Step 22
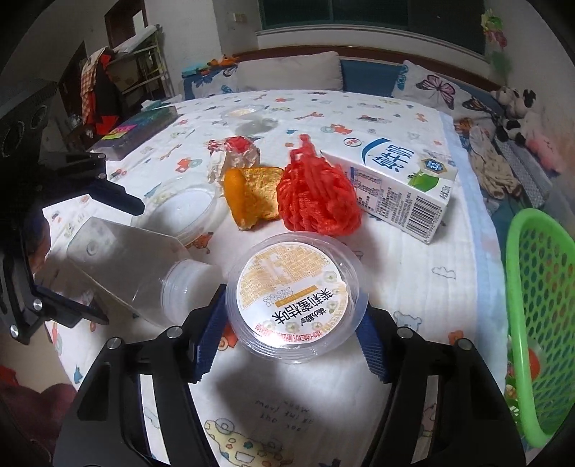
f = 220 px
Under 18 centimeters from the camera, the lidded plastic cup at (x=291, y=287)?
yes
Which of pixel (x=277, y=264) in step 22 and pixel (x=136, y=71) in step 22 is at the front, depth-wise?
pixel (x=277, y=264) in step 22
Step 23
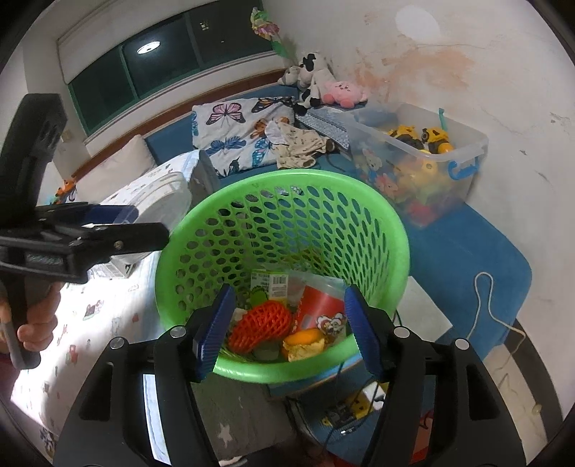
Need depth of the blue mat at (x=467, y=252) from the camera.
45.5 centimeters
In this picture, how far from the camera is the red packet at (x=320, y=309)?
26.5 centimeters
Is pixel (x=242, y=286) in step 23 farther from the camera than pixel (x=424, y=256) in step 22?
yes
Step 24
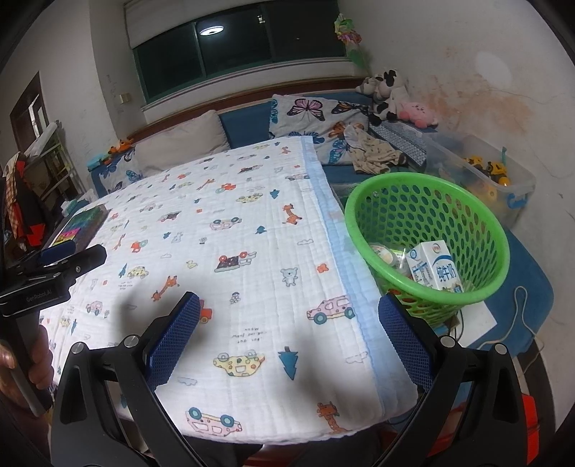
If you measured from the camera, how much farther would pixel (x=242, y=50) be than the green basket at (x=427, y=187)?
116.9 centimeters
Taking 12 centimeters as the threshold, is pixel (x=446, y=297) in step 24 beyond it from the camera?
yes
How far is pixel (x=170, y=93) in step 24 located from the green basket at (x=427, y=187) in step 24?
227.0 centimeters
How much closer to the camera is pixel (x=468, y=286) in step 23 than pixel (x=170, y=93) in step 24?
122.3 centimeters
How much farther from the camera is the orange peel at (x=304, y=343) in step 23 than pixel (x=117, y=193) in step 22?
10.3 centimeters
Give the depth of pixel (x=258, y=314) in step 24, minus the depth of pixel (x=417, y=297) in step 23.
-20.7 centimeters
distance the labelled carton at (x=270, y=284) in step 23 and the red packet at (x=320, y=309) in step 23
9.3 centimeters
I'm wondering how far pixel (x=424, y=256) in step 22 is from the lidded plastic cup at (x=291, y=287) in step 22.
10.6 centimeters
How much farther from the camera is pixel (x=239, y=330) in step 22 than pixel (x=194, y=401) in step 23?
4.7 centimeters
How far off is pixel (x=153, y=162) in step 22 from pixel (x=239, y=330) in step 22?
33.3 centimeters
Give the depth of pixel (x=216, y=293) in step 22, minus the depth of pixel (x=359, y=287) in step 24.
-11.6 centimeters
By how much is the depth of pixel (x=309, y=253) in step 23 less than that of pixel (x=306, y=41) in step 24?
112.1 centimeters
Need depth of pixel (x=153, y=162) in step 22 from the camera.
30.4 centimeters
